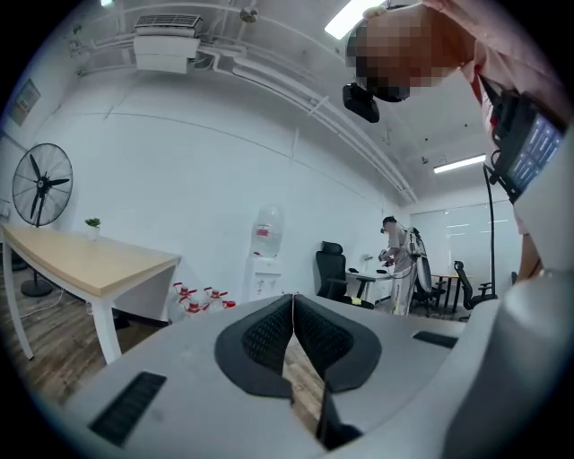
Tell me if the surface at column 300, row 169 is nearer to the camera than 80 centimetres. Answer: No.
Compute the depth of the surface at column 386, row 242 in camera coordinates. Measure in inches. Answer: Approx. 109 inches.
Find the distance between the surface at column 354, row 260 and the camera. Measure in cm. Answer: Approx. 209 centimetres.
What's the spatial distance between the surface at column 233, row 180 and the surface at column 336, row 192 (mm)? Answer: Approx. 1492 millimetres.
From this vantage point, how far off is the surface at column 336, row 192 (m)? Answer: Approx. 2.01 metres.
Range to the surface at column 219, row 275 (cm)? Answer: Approx. 115 centimetres.
